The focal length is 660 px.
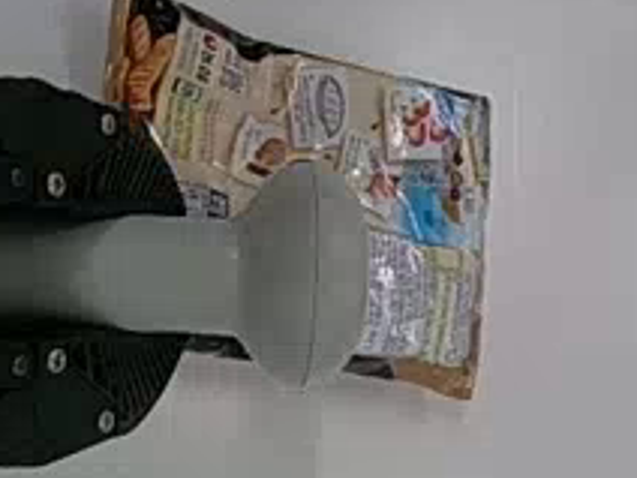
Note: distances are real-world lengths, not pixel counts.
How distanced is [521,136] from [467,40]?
0.077 metres

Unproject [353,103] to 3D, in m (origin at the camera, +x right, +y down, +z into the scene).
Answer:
(0.018, -0.068, 0.333)

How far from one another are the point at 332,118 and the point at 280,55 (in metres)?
0.039

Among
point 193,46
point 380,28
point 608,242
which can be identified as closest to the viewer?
point 193,46

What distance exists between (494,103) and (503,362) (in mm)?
180

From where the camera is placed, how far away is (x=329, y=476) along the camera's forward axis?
12.63 inches

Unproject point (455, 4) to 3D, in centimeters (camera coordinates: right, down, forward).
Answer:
(9.6, -16.3, 45.2)

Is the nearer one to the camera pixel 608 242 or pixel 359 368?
pixel 359 368

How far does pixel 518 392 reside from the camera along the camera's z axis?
0.394m

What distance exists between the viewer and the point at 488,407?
0.380 metres

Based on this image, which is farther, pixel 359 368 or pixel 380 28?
pixel 380 28

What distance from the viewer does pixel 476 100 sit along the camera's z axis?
36.4 cm

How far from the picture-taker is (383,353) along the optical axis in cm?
30.9

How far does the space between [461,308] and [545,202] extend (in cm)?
16.2

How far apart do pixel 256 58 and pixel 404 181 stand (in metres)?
0.093

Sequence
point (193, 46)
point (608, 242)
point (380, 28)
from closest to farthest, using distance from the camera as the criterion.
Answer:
point (193, 46) < point (380, 28) < point (608, 242)

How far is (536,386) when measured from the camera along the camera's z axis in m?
0.403

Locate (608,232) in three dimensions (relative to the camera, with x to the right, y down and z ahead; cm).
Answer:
(22.1, -0.5, 47.6)

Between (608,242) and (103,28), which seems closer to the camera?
(103,28)

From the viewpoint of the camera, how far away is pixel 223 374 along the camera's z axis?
1.015 feet

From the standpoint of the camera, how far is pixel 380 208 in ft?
1.051

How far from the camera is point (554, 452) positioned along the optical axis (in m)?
0.397

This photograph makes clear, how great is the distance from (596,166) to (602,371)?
15.9 centimetres
